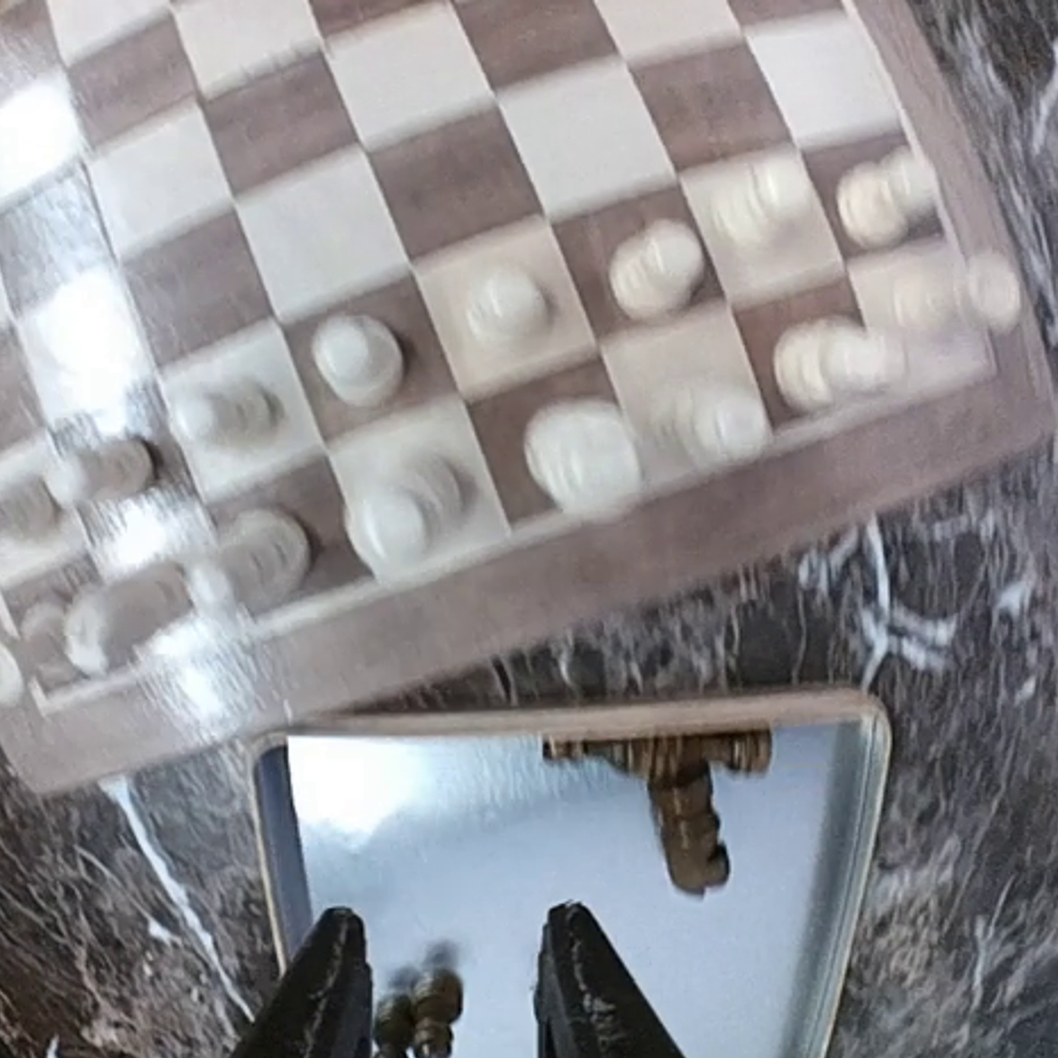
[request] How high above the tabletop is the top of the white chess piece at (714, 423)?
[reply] 66 millimetres.
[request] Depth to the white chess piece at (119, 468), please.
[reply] 154 millimetres.
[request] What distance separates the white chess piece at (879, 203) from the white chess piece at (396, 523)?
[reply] 127 millimetres.
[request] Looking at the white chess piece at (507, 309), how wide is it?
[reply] 17 millimetres.
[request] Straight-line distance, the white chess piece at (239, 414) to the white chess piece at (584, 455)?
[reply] 77 millimetres.
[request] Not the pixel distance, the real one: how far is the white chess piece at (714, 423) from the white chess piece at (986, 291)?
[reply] 69 millimetres.
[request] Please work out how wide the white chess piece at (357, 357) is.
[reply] 18 millimetres.
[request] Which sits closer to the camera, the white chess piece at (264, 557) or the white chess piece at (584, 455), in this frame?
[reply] The white chess piece at (584, 455).
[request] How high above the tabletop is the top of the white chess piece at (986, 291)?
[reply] 56 millimetres.
